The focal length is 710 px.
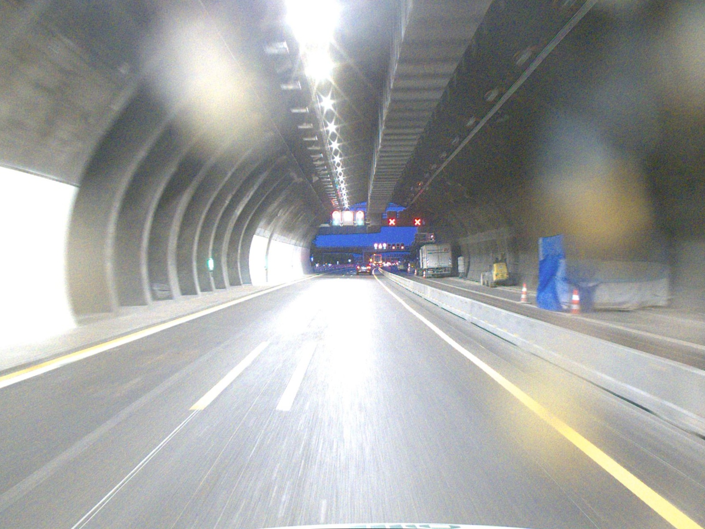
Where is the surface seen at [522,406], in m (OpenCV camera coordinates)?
(1.81, 1.44, 7.56)

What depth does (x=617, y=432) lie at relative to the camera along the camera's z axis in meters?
6.39

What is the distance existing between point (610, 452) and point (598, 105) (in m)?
18.8

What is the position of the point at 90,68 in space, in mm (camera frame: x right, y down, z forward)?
(-4858, -3449, 13263)

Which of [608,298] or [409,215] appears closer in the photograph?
[608,298]

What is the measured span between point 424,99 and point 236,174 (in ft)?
39.2

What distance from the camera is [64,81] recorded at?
12817 millimetres

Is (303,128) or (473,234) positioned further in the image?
(473,234)

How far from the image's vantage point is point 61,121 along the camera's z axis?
44.5ft

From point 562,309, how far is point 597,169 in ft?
22.4

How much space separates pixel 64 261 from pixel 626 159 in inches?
711

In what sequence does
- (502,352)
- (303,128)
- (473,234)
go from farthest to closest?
1. (473,234)
2. (303,128)
3. (502,352)

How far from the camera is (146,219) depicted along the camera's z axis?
21595 millimetres

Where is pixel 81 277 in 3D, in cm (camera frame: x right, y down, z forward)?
(-697, 31, 1847)

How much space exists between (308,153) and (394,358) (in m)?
27.1

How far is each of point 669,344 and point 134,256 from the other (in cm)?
1512

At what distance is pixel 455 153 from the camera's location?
39197 mm

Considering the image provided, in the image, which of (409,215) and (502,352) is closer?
(502,352)

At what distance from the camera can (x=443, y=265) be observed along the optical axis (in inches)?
2787

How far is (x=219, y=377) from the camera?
9.36m

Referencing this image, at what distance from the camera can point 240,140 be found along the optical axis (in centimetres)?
2845

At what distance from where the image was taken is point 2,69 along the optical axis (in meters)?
11.0

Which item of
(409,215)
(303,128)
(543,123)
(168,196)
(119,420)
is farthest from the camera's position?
(409,215)
